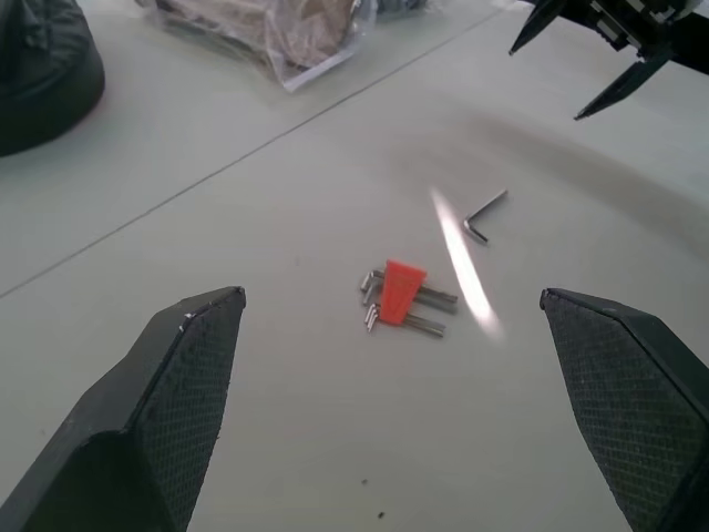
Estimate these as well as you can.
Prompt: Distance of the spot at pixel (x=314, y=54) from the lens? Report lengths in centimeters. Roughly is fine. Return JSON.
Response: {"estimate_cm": 44}

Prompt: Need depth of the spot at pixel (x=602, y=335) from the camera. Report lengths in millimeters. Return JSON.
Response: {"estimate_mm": 79}

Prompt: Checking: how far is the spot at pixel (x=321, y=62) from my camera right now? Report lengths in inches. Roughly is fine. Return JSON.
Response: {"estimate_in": 17}

